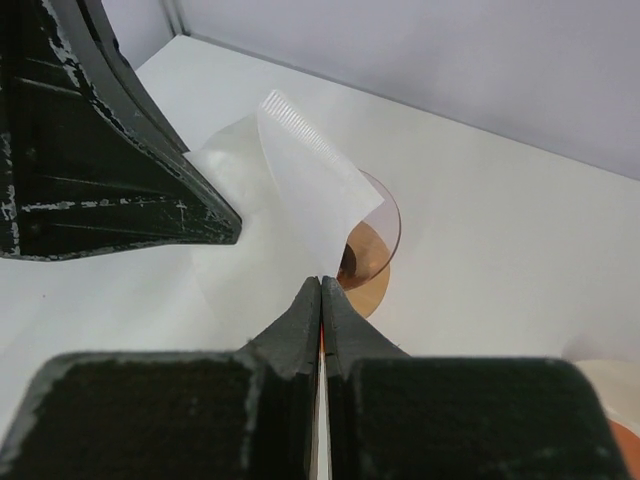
Q: Could you estimate how much farther pixel (473, 178) is from the camera than pixel (449, 394), in cm? Roughly is fine.
A: About 55 centimetres.
Q: Could you estimate how much farther pixel (181, 306) is from the camera than pixel (124, 187), in cm? Roughly is fine.
A: About 34 centimetres.
Q: Pixel (181, 306) to pixel (124, 187), how far, in cm? Roughly is fine.
A: Roughly 37 centimetres.
